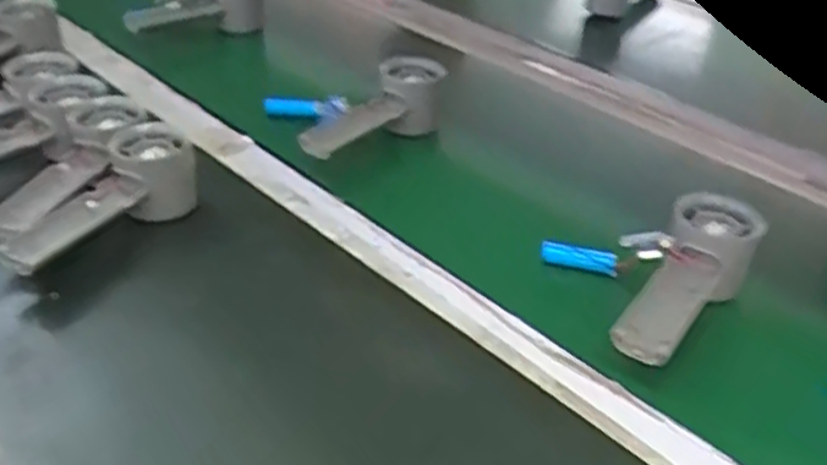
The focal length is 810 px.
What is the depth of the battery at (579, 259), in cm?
59.8
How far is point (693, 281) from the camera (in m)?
0.52
